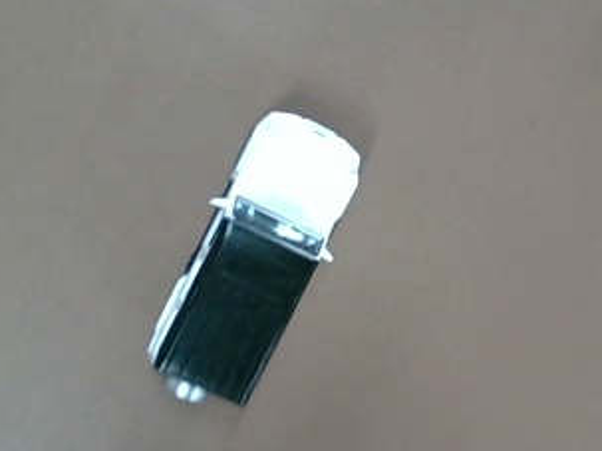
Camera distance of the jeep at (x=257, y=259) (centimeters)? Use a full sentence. Relative to the camera, the jeep at (x=257, y=259) sits at a depth of 32.8 cm.
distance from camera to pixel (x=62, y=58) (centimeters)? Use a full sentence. In camera coordinates, pixel (x=62, y=58) has a depth of 34.6 cm.
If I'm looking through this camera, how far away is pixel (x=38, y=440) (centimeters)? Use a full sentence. Pixel (x=38, y=440) is at a depth of 36.9 cm.
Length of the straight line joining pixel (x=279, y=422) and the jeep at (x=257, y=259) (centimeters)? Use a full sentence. The actual distance between pixel (x=279, y=422) and the jeep at (x=257, y=259) is close to 9.8 cm.
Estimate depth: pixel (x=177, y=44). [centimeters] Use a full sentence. The distance between the lens and pixel (x=177, y=44) is 34.9 cm.
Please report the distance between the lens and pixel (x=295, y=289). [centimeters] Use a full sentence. Measured from the camera, pixel (x=295, y=289) is 33.1 cm away.
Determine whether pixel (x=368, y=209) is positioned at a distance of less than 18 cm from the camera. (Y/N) N
